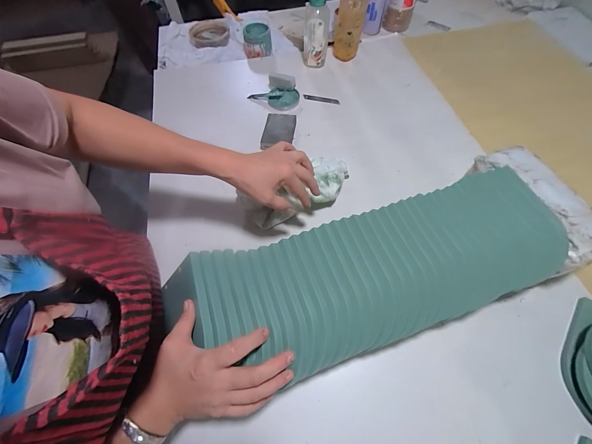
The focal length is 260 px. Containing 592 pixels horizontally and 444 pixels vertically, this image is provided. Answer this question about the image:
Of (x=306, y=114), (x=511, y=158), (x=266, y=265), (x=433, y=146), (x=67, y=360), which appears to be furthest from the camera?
(x=306, y=114)

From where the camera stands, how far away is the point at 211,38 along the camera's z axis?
2.637 ft

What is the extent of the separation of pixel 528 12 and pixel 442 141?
690 millimetres

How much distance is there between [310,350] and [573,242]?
407 millimetres

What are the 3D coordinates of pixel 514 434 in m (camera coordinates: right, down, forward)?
(0.294, 0.286, 0.344)

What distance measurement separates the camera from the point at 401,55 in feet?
2.416

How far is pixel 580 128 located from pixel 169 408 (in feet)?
3.054

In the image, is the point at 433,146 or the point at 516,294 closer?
the point at 516,294

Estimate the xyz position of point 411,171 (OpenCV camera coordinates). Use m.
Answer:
(0.250, -0.109, 0.554)

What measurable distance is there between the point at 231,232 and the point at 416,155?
0.441m

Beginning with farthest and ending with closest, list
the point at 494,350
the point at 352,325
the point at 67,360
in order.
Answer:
the point at 494,350, the point at 352,325, the point at 67,360

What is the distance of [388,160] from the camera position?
570mm

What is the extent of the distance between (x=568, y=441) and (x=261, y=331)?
42.9 centimetres

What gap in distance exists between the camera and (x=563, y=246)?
0.366 meters

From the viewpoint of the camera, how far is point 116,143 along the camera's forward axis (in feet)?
1.056

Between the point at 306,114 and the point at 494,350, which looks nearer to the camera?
the point at 494,350

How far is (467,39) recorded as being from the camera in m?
0.756

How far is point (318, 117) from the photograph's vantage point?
0.641m

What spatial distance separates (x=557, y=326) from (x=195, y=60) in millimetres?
1059

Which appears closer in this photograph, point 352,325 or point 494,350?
point 352,325

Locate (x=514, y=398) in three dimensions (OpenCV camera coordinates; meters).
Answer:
(0.310, 0.251, 0.362)

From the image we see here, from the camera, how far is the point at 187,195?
54.8cm

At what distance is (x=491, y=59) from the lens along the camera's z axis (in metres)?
0.704
